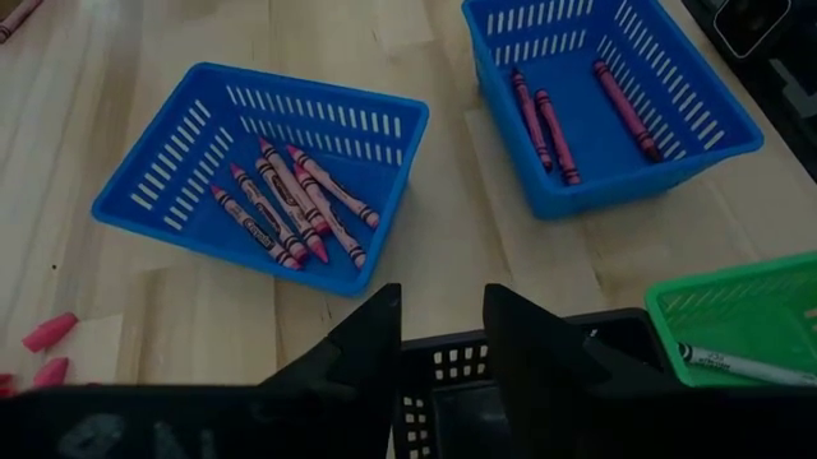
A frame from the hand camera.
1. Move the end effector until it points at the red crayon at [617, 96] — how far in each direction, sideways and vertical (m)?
0.129 m right and 0.048 m up in the end effector's frame.
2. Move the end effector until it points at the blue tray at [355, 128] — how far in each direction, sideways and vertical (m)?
0.045 m left and 0.030 m up in the end effector's frame.
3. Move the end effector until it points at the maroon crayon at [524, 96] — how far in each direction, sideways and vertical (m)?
0.067 m right and 0.047 m up in the end effector's frame.
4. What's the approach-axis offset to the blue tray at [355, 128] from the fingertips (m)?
The blue tray at [355, 128] is 0.162 m ahead.
